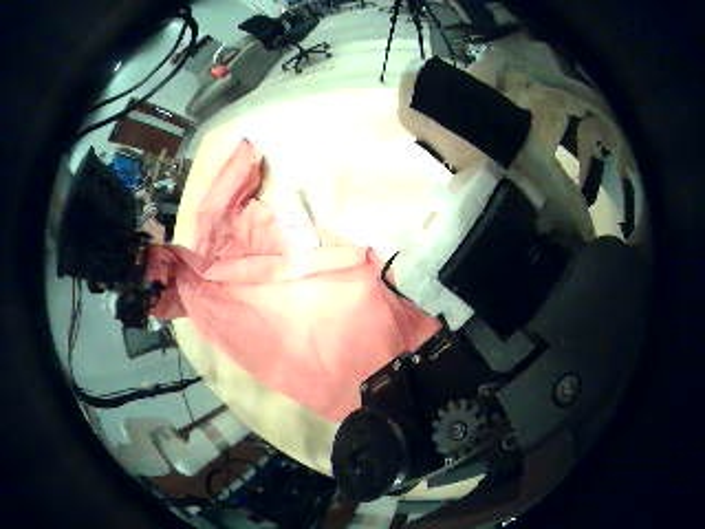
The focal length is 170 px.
Relative to the camera, is the spot at pixel (305, 122) nearer than the spot at pixel (375, 245)?
=> No.
Which is farther away in this picture, the spot at pixel (232, 170) or the spot at pixel (265, 270)?
=> The spot at pixel (232, 170).
what is distance of the spot at pixel (377, 122) to the camera
In millimetres, please. No need to be exact.
=> 166 mm.
Distance of the spot at pixel (298, 186) from the lens, in millimetres? No need to be exact.
=> 202 mm.
Depth to the spot at pixel (375, 120), please. In millimetres, please. No need to be exact.
=> 167 mm.
